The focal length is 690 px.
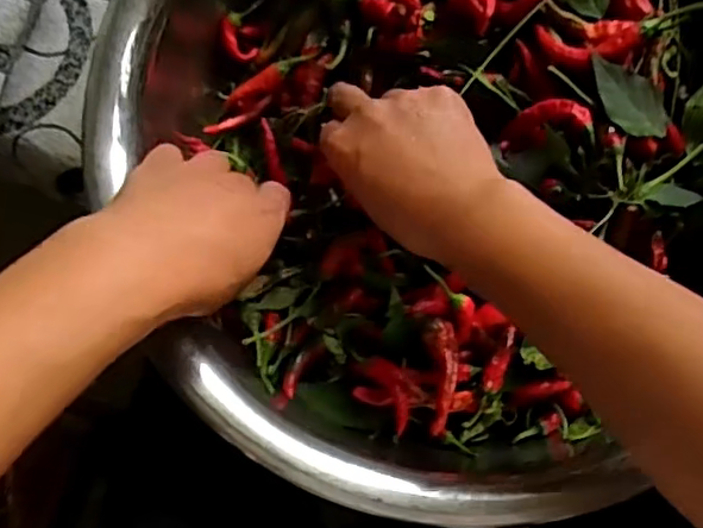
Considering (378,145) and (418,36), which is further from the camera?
(418,36)

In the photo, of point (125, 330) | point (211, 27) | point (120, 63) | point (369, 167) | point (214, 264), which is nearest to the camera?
point (125, 330)

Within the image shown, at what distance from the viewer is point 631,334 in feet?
0.863

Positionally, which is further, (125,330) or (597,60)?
(597,60)

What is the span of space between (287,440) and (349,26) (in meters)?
0.246

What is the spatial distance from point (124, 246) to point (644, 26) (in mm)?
292

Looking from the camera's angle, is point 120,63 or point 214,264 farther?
point 120,63

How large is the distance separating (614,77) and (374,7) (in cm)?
14.1

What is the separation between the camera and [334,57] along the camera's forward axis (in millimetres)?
433

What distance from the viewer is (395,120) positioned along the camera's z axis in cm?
35.5

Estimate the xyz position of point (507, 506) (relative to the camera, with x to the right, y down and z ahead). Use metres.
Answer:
(0.076, 0.118, 0.323)

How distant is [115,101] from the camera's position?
38.9 cm

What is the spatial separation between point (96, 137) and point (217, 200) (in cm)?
9.5

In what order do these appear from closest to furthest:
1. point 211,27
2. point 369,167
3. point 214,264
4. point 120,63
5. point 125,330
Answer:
point 125,330, point 214,264, point 369,167, point 120,63, point 211,27

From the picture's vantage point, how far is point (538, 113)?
0.392 meters

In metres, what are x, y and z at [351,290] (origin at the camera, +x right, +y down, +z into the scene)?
(0.001, 0.017, 0.413)

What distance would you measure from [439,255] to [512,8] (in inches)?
6.60

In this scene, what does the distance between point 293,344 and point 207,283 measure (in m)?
0.118

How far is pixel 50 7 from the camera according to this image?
0.548 meters

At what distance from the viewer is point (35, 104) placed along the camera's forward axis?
21.14 inches

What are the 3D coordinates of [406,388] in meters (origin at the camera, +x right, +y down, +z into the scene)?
(0.032, 0.072, 0.394)

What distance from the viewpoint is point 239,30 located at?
458 millimetres

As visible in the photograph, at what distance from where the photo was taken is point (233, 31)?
45.3cm
